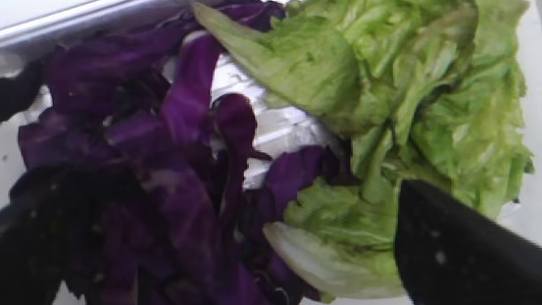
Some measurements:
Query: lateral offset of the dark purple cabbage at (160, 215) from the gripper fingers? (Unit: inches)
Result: left by 0.9 inches
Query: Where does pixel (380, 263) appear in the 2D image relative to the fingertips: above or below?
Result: below
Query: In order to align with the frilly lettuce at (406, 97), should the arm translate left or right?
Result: right
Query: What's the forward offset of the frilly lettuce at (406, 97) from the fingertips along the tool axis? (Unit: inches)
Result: 2.0 inches
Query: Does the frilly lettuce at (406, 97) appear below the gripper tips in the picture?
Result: no
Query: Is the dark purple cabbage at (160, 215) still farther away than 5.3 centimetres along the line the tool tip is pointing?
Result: no
